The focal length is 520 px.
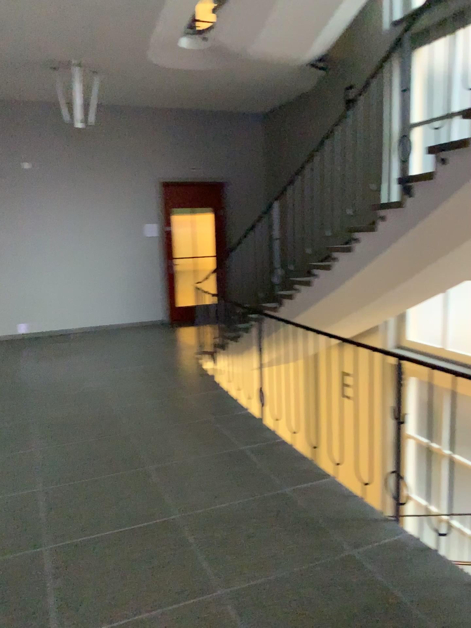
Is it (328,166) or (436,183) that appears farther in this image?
(328,166)

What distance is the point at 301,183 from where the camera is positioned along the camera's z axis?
4734mm

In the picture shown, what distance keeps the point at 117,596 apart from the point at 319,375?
1674 millimetres

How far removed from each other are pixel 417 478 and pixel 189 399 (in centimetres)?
264

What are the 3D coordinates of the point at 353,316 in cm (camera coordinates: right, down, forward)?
(112, 9, 492)

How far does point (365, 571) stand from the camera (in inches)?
93.2

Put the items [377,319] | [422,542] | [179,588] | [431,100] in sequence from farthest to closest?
[377,319], [431,100], [422,542], [179,588]

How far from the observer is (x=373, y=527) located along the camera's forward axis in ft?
8.84

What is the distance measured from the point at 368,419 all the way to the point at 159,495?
1.30m

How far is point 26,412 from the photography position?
4582mm

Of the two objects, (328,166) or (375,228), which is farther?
(328,166)

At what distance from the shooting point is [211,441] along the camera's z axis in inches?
153

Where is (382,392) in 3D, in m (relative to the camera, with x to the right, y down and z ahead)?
(0.78, 0.45, 2.75)

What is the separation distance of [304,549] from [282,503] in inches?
17.4

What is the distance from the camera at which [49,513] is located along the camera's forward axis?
293 centimetres

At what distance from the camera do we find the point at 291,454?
12.0 feet

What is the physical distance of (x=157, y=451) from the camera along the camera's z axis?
3.72m

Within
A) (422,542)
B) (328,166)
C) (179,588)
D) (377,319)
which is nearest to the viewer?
(179,588)

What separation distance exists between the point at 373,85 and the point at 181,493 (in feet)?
10.0

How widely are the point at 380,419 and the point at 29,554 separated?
1.90 meters

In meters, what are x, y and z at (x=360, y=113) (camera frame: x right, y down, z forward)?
(0.94, -1.45, 3.90)

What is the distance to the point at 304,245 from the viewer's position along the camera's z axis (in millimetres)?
4848
